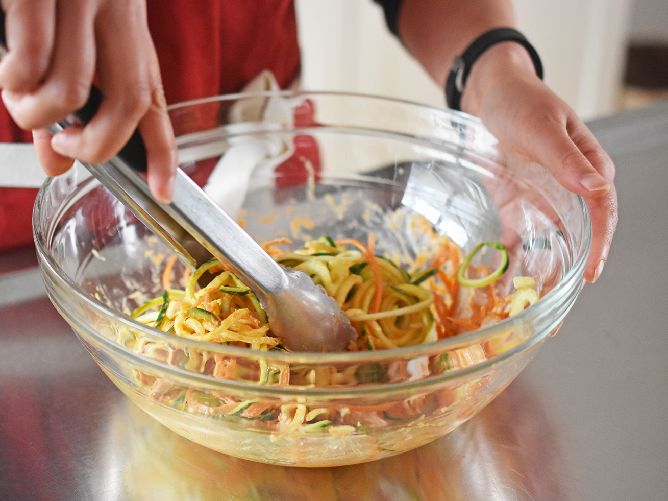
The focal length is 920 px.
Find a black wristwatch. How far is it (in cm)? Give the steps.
Position in the image: (476, 53)
Endpoints: (444, 85), (523, 35)
Apparent size = √((523 − 444)² + (85 − 35)²) = 93 px
Actual size ≈ 5.1 cm
Depth = focal length × actual size ÷ apparent size = 920 × 5.1 ÷ 93 = 50.5 cm
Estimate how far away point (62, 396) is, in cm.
40.4
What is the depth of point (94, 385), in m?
0.412
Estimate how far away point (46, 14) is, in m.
0.293
